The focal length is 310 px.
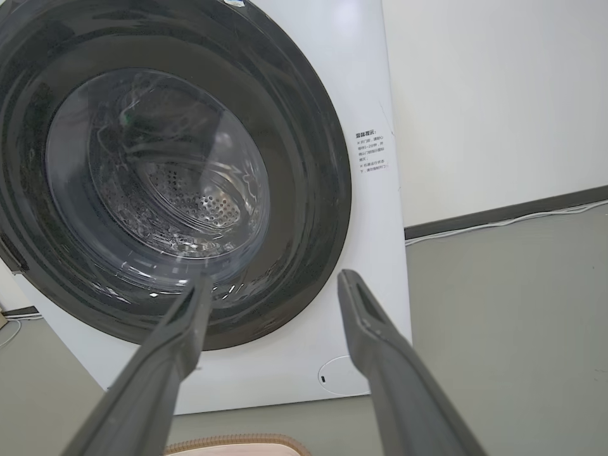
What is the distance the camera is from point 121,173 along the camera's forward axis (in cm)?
40.9

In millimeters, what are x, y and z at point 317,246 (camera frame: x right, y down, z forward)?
(16, 24, 392)

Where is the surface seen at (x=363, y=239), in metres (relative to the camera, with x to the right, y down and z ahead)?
(0.076, 0.016, 0.417)

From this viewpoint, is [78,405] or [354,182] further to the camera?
[78,405]

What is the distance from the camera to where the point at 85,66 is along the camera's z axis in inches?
11.98

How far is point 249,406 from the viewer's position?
61.4 centimetres

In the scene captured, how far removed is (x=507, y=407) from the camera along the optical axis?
531 millimetres

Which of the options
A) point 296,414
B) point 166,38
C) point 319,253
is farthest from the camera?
point 296,414

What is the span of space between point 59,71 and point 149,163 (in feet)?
0.467

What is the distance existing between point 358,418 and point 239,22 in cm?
62.2

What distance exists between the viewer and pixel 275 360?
1.754 feet

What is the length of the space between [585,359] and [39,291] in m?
0.932

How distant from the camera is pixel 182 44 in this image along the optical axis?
291 mm

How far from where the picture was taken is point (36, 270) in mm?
399

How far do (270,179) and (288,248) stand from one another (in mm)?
93

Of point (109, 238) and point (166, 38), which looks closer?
point (166, 38)

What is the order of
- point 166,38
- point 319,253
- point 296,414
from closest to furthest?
point 166,38 < point 319,253 < point 296,414

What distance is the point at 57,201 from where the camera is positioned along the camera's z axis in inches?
15.33

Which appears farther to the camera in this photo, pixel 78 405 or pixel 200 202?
pixel 78 405

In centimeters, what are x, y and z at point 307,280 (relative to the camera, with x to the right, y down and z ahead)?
(0.4, 7.2, 41.7)

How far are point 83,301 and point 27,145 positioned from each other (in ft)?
0.772

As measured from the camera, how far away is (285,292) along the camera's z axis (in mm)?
425

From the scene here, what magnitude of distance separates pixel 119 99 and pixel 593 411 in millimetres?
817
